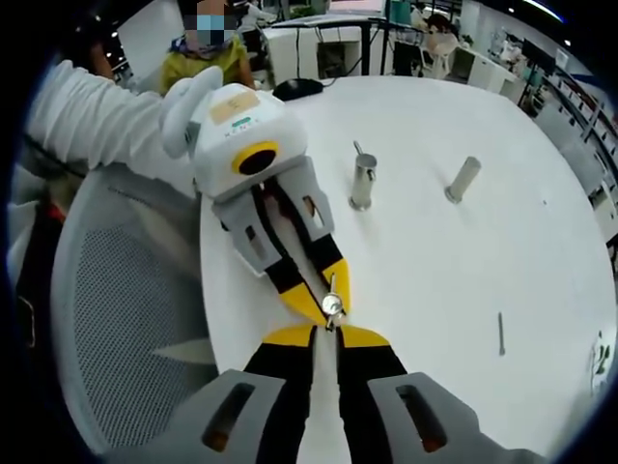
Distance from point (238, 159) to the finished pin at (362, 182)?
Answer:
around 121 millimetres
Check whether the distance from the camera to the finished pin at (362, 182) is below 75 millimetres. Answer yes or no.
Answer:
no
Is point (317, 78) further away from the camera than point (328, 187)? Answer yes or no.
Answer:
yes
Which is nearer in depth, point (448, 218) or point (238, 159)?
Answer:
point (238, 159)
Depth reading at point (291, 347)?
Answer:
around 76 millimetres
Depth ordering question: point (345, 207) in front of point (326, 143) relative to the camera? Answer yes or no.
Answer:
yes
